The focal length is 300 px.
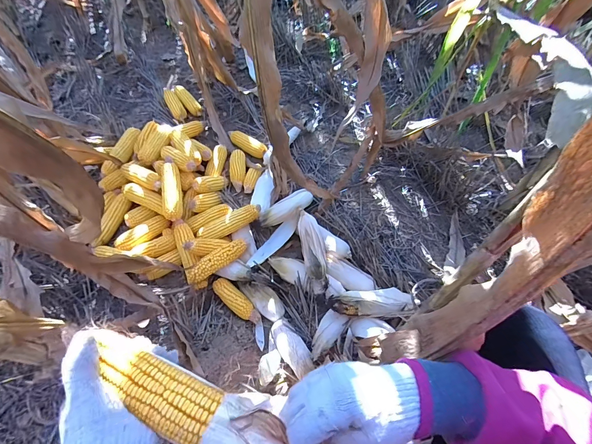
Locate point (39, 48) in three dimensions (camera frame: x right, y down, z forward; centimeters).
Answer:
(-122.3, -82.6, 141.7)

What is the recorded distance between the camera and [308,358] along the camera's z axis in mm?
725

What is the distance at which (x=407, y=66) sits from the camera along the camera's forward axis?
121.4cm

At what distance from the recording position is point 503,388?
25.3 cm

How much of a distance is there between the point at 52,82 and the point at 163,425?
1.580 metres

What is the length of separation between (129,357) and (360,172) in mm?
880

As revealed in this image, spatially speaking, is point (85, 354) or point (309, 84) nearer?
point (85, 354)

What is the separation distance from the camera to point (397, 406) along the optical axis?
9.72 inches

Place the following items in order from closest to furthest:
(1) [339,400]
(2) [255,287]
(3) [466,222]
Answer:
(1) [339,400] < (2) [255,287] < (3) [466,222]

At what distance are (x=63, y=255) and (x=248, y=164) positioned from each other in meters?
0.658

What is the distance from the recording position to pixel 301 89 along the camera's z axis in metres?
1.292

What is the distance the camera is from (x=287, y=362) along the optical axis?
73.8 cm

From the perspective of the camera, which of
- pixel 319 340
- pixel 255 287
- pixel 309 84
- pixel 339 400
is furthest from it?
pixel 309 84

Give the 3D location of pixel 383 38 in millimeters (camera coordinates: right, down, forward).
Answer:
(185, -386, 627)

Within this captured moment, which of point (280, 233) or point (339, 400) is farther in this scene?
point (280, 233)

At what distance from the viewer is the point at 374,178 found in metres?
1.020

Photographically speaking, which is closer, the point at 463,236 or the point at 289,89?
the point at 463,236

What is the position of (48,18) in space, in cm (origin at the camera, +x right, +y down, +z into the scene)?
(-134.4, -110.5, 161.3)

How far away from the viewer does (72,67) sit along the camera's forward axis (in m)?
1.304

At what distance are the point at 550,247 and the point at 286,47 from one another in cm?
143.9

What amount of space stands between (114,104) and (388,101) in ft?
3.887

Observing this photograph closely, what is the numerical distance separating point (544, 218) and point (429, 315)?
16.3cm

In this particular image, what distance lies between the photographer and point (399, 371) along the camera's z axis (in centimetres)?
27.4
